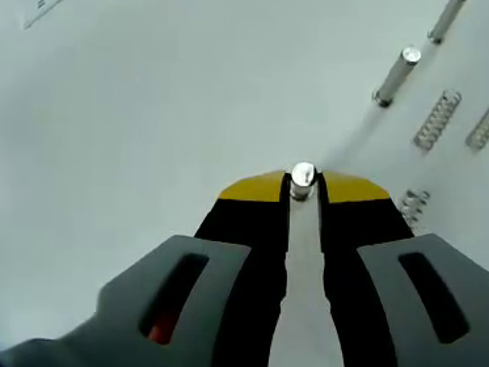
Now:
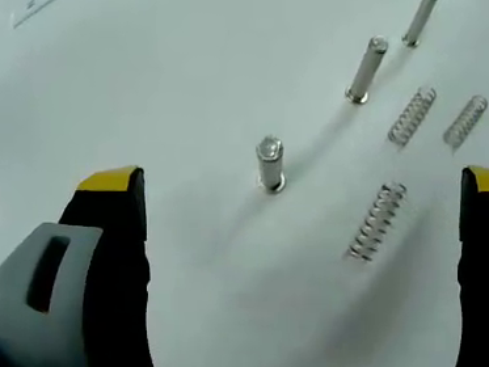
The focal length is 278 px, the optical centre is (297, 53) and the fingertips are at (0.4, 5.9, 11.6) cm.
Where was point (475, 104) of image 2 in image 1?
out of view
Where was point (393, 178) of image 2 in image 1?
[418, 184]
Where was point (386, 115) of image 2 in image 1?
[412, 119]
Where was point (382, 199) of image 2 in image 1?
[407, 206]
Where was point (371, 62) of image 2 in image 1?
[402, 70]
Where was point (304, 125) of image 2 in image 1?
[332, 128]
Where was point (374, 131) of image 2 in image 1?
[400, 136]
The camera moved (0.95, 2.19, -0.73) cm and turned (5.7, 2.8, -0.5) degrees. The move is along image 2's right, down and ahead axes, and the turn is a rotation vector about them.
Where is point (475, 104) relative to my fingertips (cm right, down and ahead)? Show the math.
Same point in image 1: out of view, so can't triangulate
Depth by eye ~ 19.3 cm
Right of the camera ~ 14.7 cm
Down from the camera ~ 4.2 cm
From the fingertips = (right, down, depth) - fingertips = (14.7, 4.2, 19.3) - (0.4, 5.9, 11.6) = (14.3, -1.7, 7.7) cm
Would the fingertips close on that exact spot? no
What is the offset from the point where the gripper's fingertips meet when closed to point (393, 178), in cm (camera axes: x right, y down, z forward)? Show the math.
Same point in image 1: (418, 184)
Lens distortion: too large to triangulate
Depth by eye ~ 16.3 cm
Right of the camera ~ 6.4 cm
Down from the camera ~ 8.4 cm
From the fingertips = (right, down, depth) - fingertips = (6.4, 8.4, 16.3) - (0.4, 5.9, 11.6) = (6.0, 2.5, 4.7) cm
Would the fingertips close on that exact spot? no
